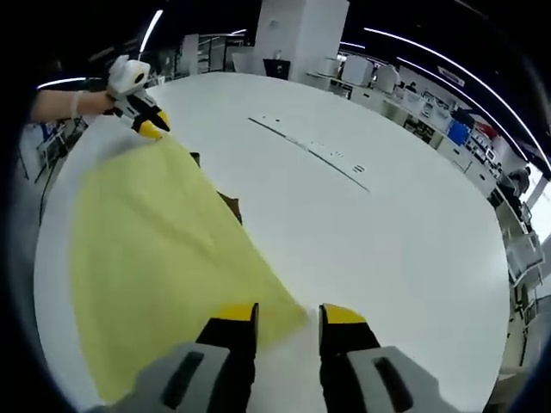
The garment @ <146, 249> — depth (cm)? Looking through the camera, the garment @ <146, 249> is about 13.1 centimeters away.
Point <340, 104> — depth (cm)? Looking through the camera, point <340, 104> is about 57.7 centimeters away.
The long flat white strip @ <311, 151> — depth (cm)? Looking through the camera, the long flat white strip @ <311, 151> is about 27.7 centimeters away.
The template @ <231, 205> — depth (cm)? Looking through the camera, the template @ <231, 205> is about 17.8 centimeters away.
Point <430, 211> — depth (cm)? Looking through the camera, point <430, 211> is about 23.4 centimeters away.
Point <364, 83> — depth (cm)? Looking through the camera, point <364, 83> is about 163.5 centimeters away.
